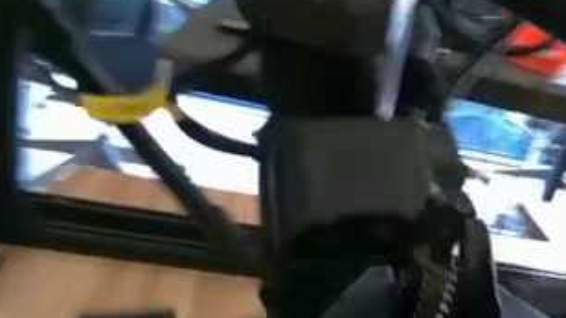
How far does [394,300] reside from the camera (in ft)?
0.285

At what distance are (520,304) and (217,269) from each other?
0.536m

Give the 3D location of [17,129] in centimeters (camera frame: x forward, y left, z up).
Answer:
(54.9, 22.6, 2.4)

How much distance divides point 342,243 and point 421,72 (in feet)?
0.356

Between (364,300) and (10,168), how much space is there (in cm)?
53.5

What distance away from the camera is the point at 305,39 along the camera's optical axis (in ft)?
0.672

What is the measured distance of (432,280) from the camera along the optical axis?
0.088m

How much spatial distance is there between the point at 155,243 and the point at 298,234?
45.6 cm

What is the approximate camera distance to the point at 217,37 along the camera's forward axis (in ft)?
3.385

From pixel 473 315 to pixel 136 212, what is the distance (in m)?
0.594

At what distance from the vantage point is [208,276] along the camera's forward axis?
0.594 m

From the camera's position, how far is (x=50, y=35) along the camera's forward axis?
519 mm

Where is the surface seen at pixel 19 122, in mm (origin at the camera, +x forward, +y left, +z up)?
(549, 224, 31)

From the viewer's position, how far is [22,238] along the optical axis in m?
0.588

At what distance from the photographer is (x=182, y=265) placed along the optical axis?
0.601 m

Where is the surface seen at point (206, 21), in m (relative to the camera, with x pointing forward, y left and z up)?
(1.126, 0.133, 0.250)

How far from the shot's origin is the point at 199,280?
58.5cm
